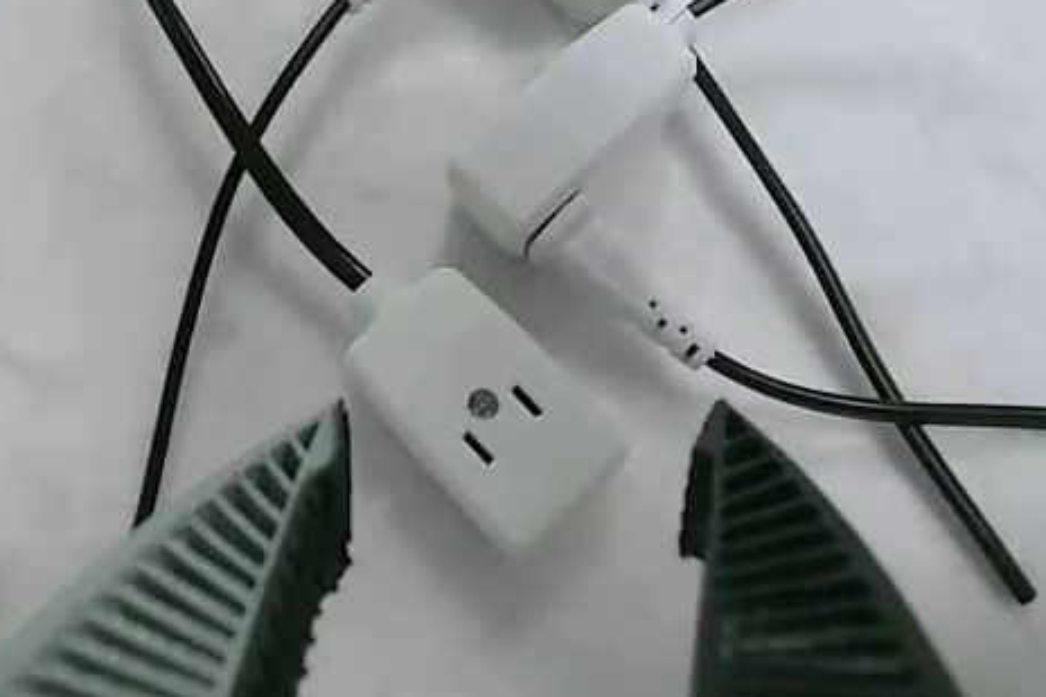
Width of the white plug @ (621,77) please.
19 mm
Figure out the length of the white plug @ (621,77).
51 mm
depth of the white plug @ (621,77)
193 mm
